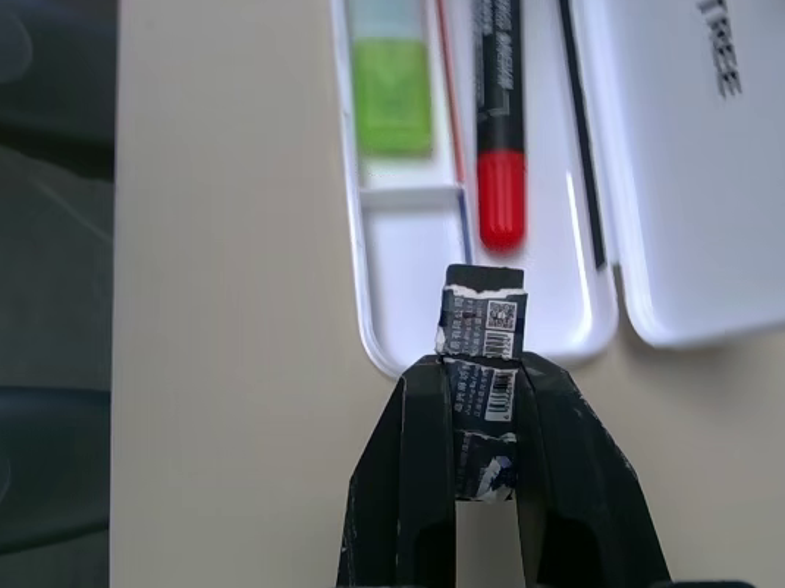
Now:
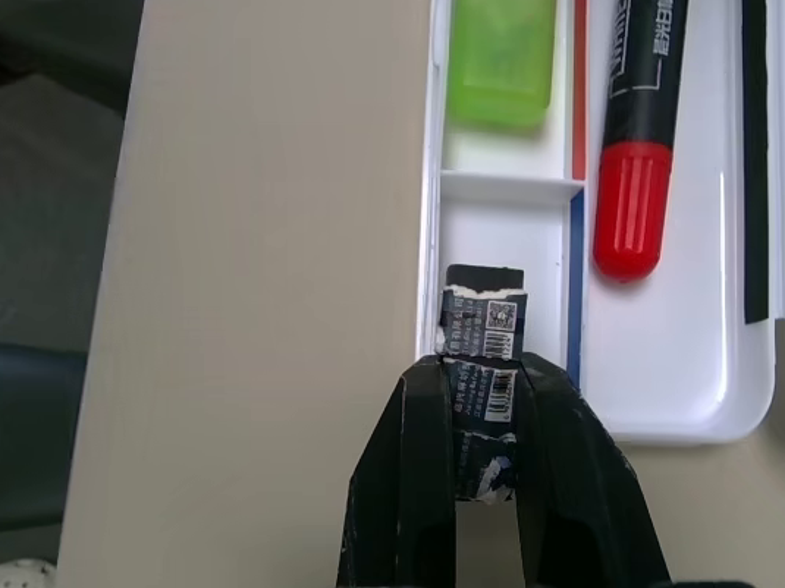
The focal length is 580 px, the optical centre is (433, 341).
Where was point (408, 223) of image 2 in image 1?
[341, 231]
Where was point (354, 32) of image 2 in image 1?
[282, 95]
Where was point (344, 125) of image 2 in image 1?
[283, 164]
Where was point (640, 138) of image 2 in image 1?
[500, 148]
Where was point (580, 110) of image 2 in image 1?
[456, 133]
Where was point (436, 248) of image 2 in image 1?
[363, 247]
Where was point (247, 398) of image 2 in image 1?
[238, 374]
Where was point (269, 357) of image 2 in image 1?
[250, 342]
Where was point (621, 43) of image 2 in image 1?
[479, 82]
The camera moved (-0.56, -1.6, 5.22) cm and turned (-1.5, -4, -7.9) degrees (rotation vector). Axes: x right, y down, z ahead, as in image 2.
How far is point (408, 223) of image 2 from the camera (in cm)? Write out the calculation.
In image 1: (341, 231)
Lens distortion: small
Without the rotation = (341, 231) rotated by (1.5, 4, 7.9) degrees = (399, 207)
Parallax in y = 207 - 223 = -16 px
Pixels from centre = 207 - 341 = -134 px
Depth = (focal length * move down - pixels from centre * move ahead) / parallax = (580 * (-1.6) - (-134) * 5.22) / (-16) = (-928 - (-699.48)) / (-16) = -228.52 / (-16) = 14.3 cm
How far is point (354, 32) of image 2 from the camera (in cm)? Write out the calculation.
In image 1: (282, 95)
Lens distortion: small
Without the rotation = (282, 95) rotated by (1.5, 4, 7.9) degrees = (359, 65)
Parallax in y = 65 - 32 = 33 px
Pixels from centre = 65 - 341 = -276 px
Depth = (focal length * move down - pixels from centre * move ahead) / parallax = (580 * (-1.6) - (-276) * 5.22) / 33 = (-928 - (-1440.72)) / 33 = 512.72 / 33 = 15.5 cm
